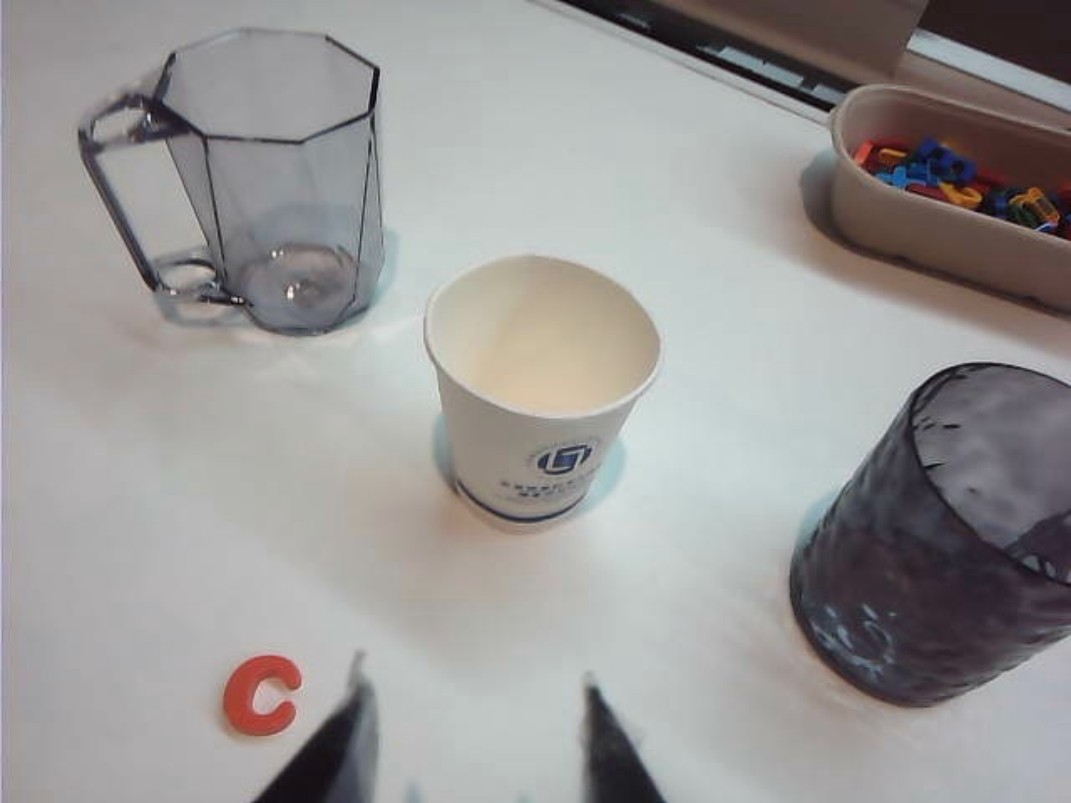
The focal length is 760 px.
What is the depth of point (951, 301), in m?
0.400
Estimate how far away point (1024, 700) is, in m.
0.268
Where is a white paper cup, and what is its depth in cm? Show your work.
Position in the image: (544, 352)
Endpoints: (524, 256), (578, 502)
Apparent span = √((578 - 524)² + (502 - 256)²) = 252 px
True span ≈ 9.0 cm
Depth = focal length × true span / apparent span = 760 × 9.0 / 252 = 27.1 cm
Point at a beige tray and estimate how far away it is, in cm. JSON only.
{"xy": [983, 250], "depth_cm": 38.4}
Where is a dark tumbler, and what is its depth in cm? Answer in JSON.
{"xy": [931, 577], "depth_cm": 21.1}
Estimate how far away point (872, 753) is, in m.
0.250
